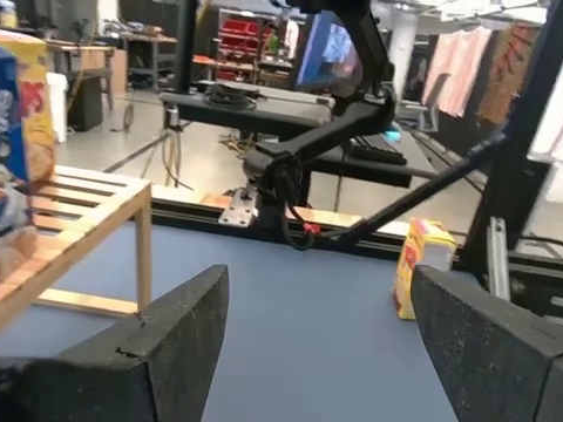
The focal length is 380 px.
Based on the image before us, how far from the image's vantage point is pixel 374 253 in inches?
25.92

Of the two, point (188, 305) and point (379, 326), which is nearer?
point (188, 305)

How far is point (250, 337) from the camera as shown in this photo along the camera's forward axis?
44.4 centimetres

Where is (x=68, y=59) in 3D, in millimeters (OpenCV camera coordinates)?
(-2244, -1602, 4016)

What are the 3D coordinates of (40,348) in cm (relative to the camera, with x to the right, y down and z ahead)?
(-24.7, 14.1, 38.8)

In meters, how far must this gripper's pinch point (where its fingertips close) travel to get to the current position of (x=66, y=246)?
0.221

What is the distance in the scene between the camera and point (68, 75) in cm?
375.1

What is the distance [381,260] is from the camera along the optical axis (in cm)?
65.0

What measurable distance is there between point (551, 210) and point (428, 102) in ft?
6.979

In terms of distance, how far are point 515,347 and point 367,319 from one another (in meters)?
0.460

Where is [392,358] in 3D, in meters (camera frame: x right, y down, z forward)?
(0.131, 0.173, 0.442)

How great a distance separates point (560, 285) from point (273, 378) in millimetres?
551

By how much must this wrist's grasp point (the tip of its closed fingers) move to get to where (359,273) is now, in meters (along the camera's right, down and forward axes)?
(0.113, 0.080, 0.496)

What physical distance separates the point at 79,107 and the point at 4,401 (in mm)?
4327

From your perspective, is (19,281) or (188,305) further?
(19,281)

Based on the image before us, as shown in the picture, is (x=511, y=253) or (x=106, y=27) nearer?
(x=511, y=253)

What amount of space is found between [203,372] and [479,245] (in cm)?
65.2

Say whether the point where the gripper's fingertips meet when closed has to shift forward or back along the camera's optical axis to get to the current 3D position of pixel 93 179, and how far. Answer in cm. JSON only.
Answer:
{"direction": "forward", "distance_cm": 26.8}

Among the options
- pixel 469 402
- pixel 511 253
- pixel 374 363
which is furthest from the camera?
pixel 511 253

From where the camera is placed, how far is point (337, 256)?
648 millimetres

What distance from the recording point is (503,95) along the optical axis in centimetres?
361.2

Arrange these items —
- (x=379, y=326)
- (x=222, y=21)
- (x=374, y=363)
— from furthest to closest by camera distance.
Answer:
1. (x=222, y=21)
2. (x=379, y=326)
3. (x=374, y=363)

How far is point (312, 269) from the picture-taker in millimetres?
599

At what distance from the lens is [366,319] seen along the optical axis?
501 millimetres

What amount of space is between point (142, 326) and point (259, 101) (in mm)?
1119

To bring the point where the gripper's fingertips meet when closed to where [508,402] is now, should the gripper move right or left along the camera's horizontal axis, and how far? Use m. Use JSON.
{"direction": "right", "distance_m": 0.029}

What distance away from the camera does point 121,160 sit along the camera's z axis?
10.802ft
